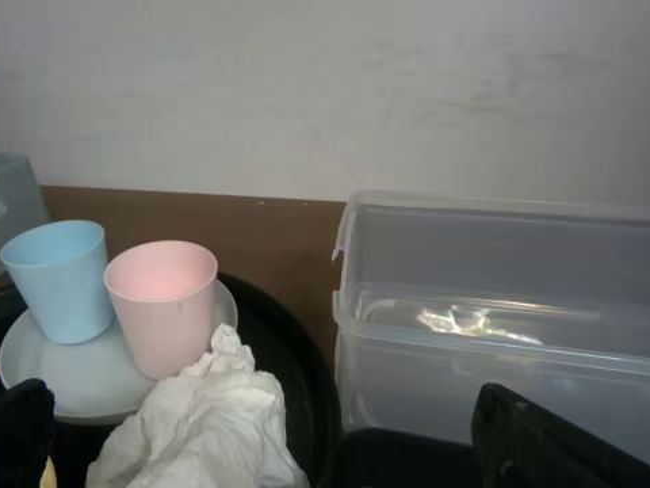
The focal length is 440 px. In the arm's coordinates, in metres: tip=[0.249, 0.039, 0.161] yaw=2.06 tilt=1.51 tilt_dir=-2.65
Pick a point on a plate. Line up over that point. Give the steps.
Plate: pixel (99, 387)
Where the gripper would land: below the picture
Error right in the picture ≈ -0.128 m
Error up in the picture ≈ 0.169 m
Picture right, in the arm's axes = (cos(yaw), sin(yaw)) = (cos(2.06), sin(2.06)) = (-0.470, 0.883)
Picture up, in the arm's axes = (-sin(yaw), cos(yaw)) = (-0.883, -0.470)
Move = error right × picture right + error up × picture up = -0.128 × (-0.470, 0.883) + 0.169 × (-0.883, -0.470) = (-0.089, -0.192) m
New position = tip + move = (0.249, 0.039) + (-0.089, -0.192) = (0.160, -0.153) m
Distance to move = √((-0.089)² + (-0.192)²) = 0.212 m
Already lined up (within 0.02 m)? 0.212 ≥ 0.02, so no
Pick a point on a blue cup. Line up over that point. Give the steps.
Blue cup: pixel (54, 244)
Where the gripper would land: below the picture
Error right in the picture ≈ -0.177 m
Error up in the picture ≈ 0.254 m
Picture right, in the arm's axes = (cos(yaw), sin(yaw)) = (cos(2.06), sin(2.06)) = (-0.470, 0.883)
Picture up, in the arm's axes = (-sin(yaw), cos(yaw)) = (-0.883, -0.470)
Move = error right × picture right + error up × picture up = -0.177 × (-0.470, 0.883) + 0.254 × (-0.883, -0.470) = (-0.141, -0.276) m
New position = tip + move = (0.249, 0.039) + (-0.141, -0.276) = (0.108, -0.237) m
Distance to move = √((-0.141)² + (-0.276)²) = 0.310 m
Already lined up (within 0.02 m)? 0.310 ≥ 0.02, so no
